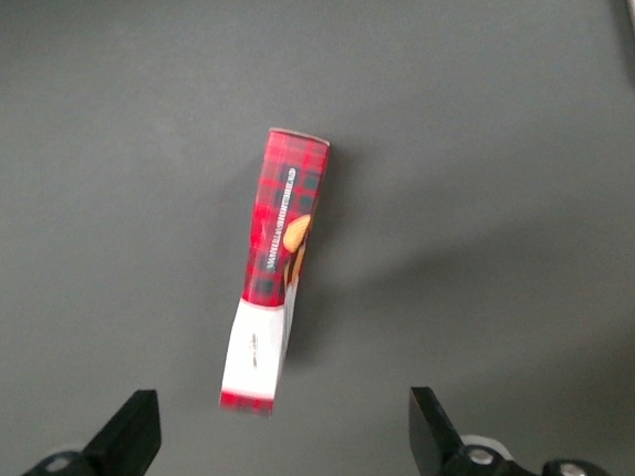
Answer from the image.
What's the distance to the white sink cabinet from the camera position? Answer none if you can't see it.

none

Could you check which is nearer to the camera, pixel column 264, row 344 or pixel column 19, row 264?

pixel column 264, row 344

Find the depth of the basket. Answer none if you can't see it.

none

